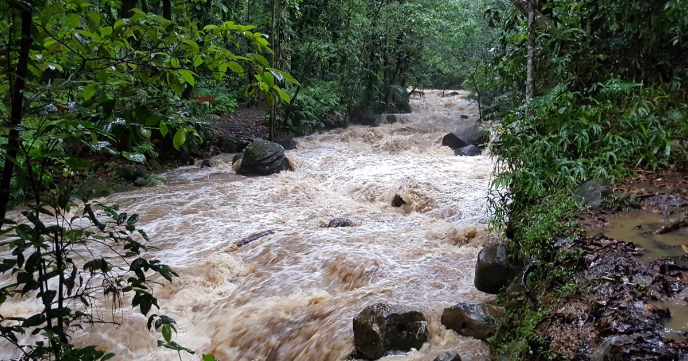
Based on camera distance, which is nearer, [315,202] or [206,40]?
[206,40]

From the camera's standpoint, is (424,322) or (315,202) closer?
(424,322)

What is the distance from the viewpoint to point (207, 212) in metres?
7.72

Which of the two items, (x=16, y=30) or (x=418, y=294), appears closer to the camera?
(x=16, y=30)

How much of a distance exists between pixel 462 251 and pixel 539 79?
8.88ft

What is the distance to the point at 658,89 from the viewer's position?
16.8 feet

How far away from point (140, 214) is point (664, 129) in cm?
755

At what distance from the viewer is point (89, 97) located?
1401mm

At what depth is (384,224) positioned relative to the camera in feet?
22.8

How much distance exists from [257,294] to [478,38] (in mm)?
15864

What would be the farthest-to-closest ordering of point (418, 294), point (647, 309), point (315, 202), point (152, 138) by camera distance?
point (152, 138) > point (315, 202) > point (418, 294) > point (647, 309)

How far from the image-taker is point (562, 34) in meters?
5.60

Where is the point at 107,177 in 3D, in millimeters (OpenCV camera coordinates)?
(-5021, -55, 9469)

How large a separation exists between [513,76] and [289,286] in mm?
4522

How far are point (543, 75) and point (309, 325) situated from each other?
4540mm

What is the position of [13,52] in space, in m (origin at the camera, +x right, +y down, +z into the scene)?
(-1.24, -0.48, 1.67)

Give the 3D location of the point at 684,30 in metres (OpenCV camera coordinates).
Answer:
(3.98, -1.75, 5.21)

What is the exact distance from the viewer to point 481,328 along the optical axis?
139 inches

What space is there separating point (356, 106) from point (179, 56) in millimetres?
15533

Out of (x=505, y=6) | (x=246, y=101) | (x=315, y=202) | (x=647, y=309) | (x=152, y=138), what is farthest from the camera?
(x=246, y=101)

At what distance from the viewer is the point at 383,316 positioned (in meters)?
3.61

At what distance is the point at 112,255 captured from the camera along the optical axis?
587cm

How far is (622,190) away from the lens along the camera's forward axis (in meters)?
4.25
